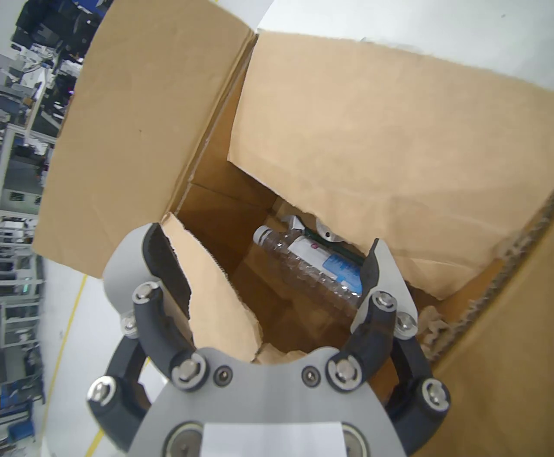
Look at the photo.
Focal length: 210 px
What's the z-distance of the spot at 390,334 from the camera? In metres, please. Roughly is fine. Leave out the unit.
0.07
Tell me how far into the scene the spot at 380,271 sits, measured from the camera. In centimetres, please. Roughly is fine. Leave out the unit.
9
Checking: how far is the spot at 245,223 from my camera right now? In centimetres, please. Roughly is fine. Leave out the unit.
31
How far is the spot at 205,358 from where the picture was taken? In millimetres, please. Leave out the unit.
61
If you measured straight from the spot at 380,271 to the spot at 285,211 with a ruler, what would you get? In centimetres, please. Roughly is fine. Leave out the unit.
24
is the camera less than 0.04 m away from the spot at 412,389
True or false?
false
